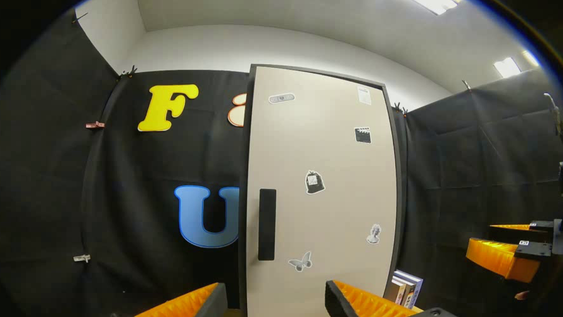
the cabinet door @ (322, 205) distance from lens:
42 centimeters
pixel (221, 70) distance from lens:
109 centimeters
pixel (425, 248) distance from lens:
101 centimeters
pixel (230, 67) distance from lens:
113 centimeters
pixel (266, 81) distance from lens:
49 centimeters
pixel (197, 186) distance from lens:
83 centimeters
